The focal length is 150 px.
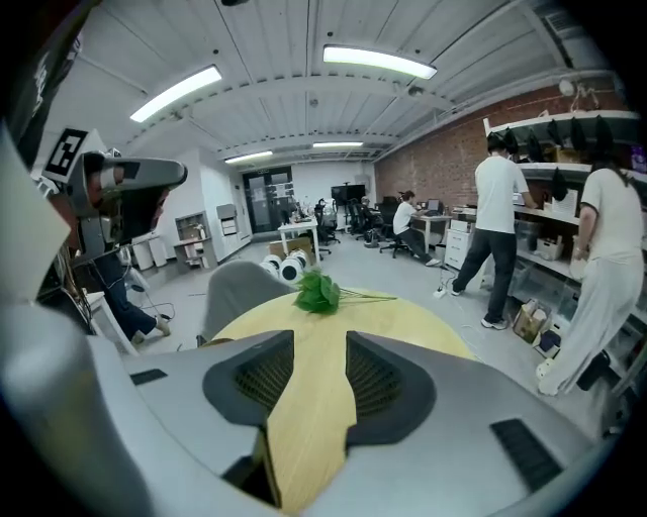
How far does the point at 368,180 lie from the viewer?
4.87m

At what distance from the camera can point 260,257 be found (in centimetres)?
355.4

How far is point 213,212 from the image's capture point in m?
3.18

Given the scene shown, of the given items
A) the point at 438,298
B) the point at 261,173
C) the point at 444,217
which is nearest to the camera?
the point at 438,298

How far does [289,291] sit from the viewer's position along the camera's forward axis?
759 millimetres

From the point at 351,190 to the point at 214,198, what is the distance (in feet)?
13.57

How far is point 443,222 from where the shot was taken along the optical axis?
97.44 inches

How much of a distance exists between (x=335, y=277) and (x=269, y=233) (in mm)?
3957

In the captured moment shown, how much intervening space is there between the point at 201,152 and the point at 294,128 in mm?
2204

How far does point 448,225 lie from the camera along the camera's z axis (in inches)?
90.30

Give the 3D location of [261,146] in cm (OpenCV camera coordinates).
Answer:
(-152.2, -276.6, 323.3)

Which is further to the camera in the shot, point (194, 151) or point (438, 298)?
point (194, 151)

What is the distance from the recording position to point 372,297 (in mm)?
438

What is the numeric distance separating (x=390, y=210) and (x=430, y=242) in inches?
45.67

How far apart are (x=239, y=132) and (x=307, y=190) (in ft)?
9.06

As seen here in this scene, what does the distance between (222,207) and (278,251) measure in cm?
188.9

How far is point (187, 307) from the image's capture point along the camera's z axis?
165.4 centimetres

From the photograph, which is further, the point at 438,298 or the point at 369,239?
the point at 369,239

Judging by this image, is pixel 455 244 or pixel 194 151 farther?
pixel 194 151

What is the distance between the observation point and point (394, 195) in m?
4.05

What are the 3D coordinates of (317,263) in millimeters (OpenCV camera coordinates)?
(-62, 109, 2468)

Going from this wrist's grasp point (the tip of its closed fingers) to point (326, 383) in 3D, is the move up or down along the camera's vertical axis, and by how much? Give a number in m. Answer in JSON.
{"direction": "down", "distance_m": 0.168}

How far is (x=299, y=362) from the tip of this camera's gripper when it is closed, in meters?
0.23

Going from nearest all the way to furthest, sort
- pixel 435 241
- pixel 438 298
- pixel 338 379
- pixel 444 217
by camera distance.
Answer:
pixel 338 379 < pixel 438 298 < pixel 444 217 < pixel 435 241

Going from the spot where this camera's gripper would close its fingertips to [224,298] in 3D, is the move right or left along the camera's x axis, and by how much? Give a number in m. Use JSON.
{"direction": "left", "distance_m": 0.457}

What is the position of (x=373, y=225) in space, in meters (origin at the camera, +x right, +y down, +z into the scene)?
(1.322, -0.784, 3.754)

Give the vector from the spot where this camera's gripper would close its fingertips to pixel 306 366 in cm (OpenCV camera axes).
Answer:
(-2.2, 15.9, 15.1)
